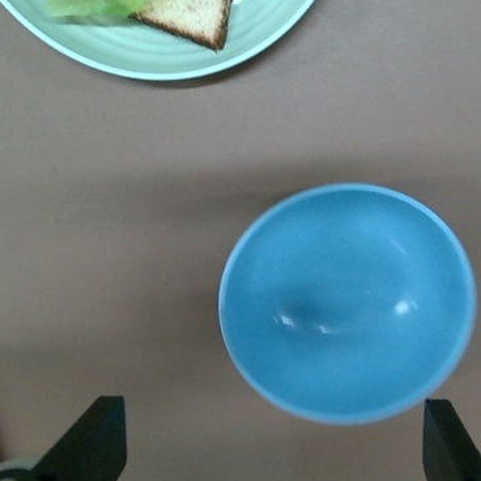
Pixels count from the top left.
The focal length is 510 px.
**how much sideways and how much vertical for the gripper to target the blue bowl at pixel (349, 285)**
Depth aside, aligning with the blue bowl at pixel (349, 285) needs a move of 3 cm to the right and 1 cm up.

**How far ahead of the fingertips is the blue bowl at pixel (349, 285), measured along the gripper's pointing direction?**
Moving straight along its axis, the tool tip reaches the level of the blue bowl at pixel (349, 285) after 14 cm.

